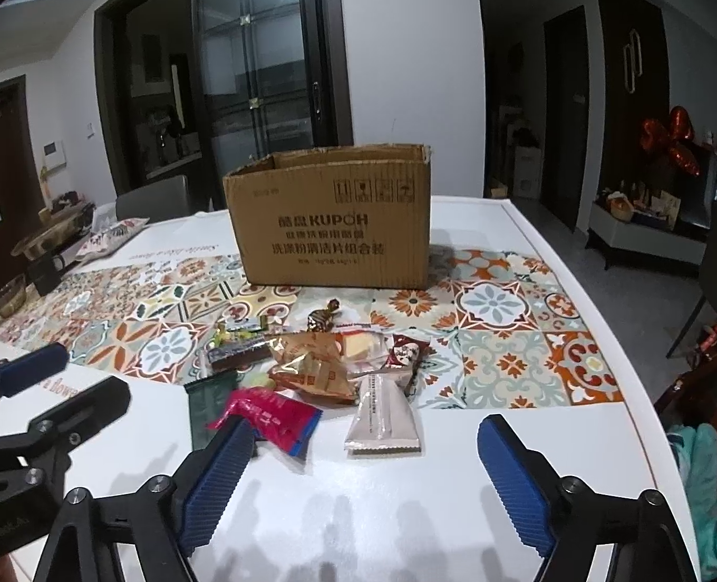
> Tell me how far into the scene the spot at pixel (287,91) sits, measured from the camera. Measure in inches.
I'd say 54 inches.
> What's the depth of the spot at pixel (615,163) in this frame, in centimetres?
171 centimetres from the camera.
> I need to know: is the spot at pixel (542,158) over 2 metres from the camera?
yes
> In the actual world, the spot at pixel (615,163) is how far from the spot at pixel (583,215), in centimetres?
My estimate is 57 centimetres.
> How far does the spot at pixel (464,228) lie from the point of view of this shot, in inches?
I'd estimate 21 inches.
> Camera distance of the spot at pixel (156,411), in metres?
It's about 0.25 metres away.
